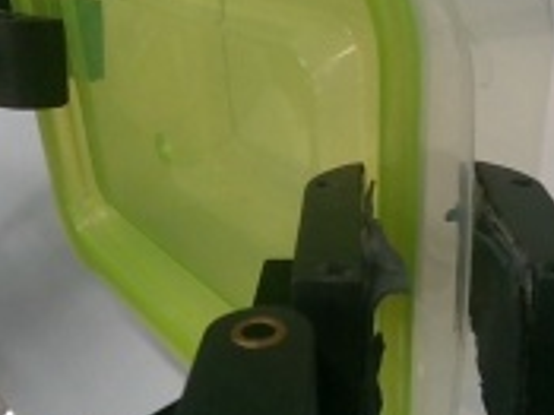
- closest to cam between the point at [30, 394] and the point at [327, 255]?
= point at [327, 255]
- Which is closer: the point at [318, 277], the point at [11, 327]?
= point at [318, 277]
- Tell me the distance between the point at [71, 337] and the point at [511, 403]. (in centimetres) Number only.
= 25.7
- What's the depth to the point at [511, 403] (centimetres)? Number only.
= 7.5
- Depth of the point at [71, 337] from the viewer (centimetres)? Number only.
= 30.5
